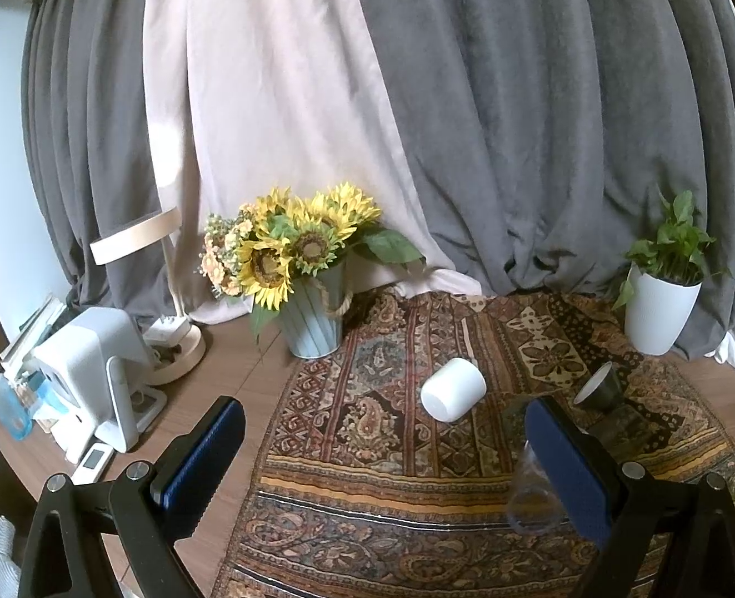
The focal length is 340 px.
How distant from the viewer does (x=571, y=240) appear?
477 mm

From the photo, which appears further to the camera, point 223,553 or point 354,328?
point 354,328

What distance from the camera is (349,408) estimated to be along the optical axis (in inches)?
18.14

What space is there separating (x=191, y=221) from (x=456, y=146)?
0.557 meters

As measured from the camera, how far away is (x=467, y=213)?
540 mm

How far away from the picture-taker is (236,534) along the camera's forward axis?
11.46 inches

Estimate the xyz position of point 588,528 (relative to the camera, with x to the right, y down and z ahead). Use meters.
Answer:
(0.053, 0.056, 0.055)

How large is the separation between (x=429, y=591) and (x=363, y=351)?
0.401 m

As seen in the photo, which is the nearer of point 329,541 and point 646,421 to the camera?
point 329,541

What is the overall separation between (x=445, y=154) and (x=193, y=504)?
53.8 centimetres

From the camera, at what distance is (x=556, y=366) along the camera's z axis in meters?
0.467

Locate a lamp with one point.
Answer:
(144,235)

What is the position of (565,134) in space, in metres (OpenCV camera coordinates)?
(0.295, -0.250, 0.408)

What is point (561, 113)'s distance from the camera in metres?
0.403

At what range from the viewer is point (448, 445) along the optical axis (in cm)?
38.2

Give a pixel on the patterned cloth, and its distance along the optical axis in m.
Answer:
(367, 491), 0.338 m

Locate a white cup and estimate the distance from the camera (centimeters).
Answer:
(453, 389), 39.8 centimeters

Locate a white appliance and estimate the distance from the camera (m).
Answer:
(95, 369), 0.342 m

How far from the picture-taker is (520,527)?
26.5 centimetres

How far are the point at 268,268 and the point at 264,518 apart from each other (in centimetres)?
30.7

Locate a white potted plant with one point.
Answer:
(661, 291)

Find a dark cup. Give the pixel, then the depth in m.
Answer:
[600, 388], 0.347 m

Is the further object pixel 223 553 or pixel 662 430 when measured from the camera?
pixel 662 430
